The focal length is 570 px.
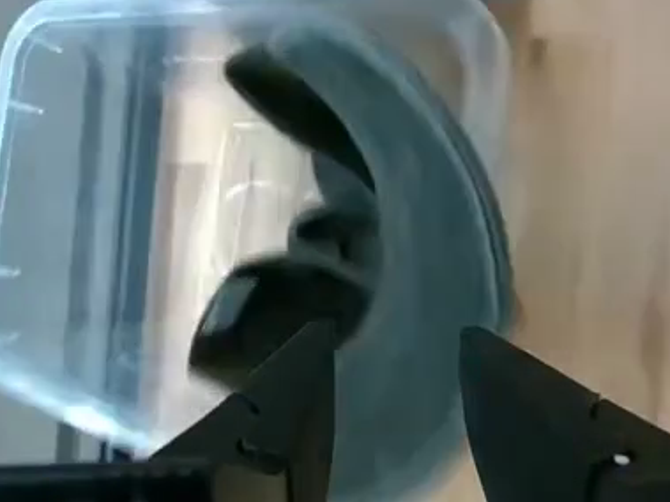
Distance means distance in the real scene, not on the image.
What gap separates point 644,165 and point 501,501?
25.4cm

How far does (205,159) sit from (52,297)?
0.527 ft

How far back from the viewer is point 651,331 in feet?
0.919

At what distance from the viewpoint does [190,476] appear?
0.036 meters

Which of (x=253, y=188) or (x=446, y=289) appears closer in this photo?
(x=446, y=289)

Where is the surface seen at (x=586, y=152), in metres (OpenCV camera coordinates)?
(0.133, -0.052, 0.298)

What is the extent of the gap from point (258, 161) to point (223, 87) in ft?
0.214

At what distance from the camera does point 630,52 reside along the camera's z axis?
0.290 meters

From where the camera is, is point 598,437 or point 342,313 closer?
point 598,437

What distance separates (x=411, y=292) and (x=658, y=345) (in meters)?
0.198

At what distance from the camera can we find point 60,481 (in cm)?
3.6

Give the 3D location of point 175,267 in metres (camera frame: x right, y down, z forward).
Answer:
(-0.118, 0.012, 0.428)

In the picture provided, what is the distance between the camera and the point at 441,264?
0.140 metres

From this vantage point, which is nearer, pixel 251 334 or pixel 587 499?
pixel 587 499

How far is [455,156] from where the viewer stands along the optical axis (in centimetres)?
13.5

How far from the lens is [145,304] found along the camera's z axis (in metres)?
0.441

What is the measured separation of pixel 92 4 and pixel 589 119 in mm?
254

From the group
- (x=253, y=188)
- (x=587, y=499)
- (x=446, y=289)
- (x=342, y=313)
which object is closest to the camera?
(x=587, y=499)

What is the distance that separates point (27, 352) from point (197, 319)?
5.56 inches

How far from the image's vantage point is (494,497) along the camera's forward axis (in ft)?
0.286

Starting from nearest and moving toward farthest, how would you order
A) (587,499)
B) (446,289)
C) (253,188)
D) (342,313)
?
1. (587,499)
2. (446,289)
3. (342,313)
4. (253,188)

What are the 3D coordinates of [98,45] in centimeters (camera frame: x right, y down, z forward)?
(-12.2, -10.6, 29.7)

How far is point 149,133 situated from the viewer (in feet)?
1.448
